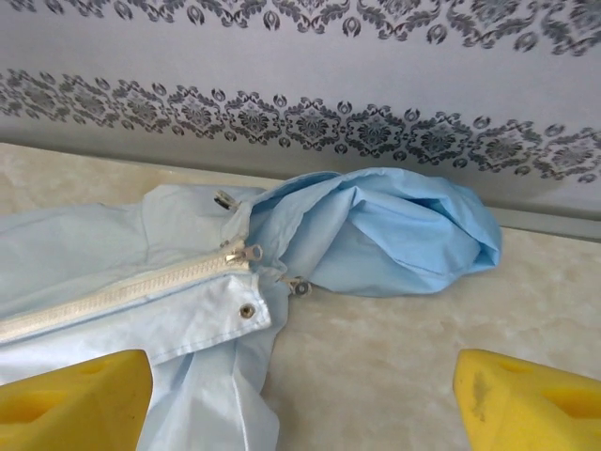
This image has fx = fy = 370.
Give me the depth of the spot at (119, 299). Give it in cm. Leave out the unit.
25.6

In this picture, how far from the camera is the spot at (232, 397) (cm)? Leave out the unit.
25.4

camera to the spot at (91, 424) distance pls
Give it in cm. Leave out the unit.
7.0

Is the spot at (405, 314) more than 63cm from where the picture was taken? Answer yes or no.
No

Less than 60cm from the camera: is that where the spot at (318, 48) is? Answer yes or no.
Yes

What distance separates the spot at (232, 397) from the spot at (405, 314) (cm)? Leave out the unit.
17.4

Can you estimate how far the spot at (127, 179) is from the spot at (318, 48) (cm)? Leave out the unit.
27.2

